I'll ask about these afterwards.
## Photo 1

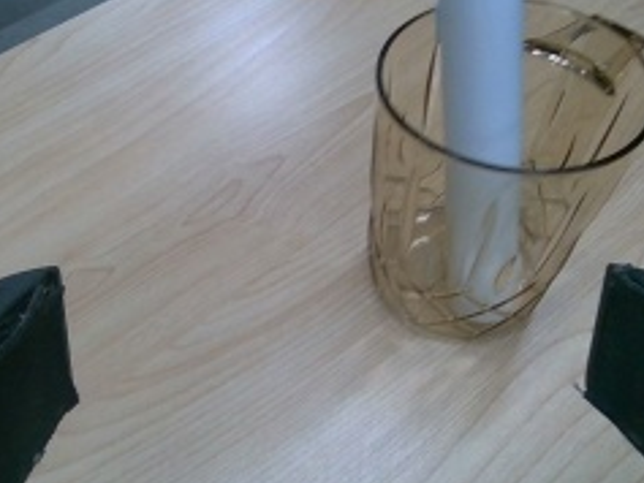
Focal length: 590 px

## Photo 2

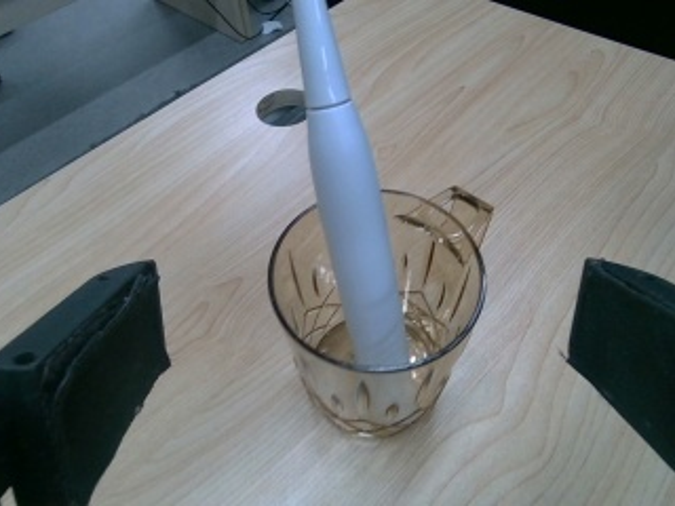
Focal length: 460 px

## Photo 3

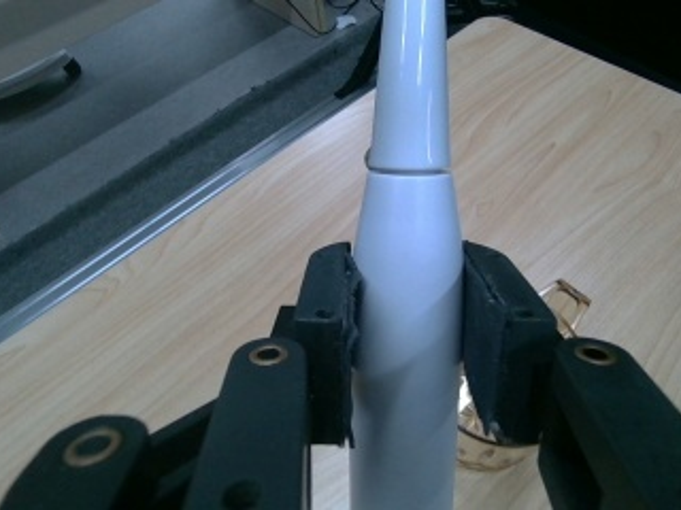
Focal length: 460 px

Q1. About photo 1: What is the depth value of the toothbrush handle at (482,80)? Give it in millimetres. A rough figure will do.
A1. 186 millimetres

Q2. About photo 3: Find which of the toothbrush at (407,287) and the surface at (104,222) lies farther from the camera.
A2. the surface at (104,222)

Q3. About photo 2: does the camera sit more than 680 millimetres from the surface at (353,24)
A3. no

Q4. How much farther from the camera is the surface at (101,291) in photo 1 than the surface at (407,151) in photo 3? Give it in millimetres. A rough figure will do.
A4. 162 millimetres

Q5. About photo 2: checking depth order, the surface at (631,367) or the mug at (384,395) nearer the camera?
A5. the surface at (631,367)

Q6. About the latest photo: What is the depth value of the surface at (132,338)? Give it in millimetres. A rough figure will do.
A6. 358 millimetres

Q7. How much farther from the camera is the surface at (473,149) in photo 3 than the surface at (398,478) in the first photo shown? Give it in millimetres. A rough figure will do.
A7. 218 millimetres

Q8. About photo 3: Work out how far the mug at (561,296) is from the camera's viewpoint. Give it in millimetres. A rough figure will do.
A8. 244 millimetres

